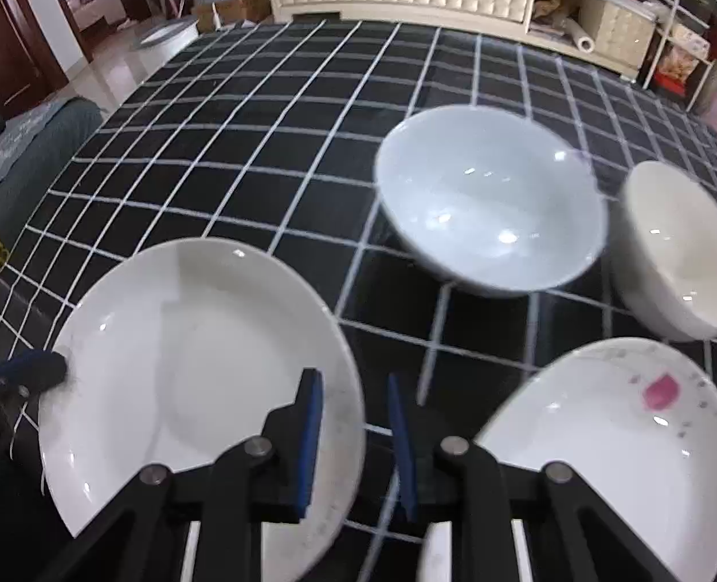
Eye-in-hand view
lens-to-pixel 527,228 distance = 16.3 centimeters
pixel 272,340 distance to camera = 15.2 centimeters
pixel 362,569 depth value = 11.4 centimeters
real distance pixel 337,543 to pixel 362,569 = 1.6 centimeters
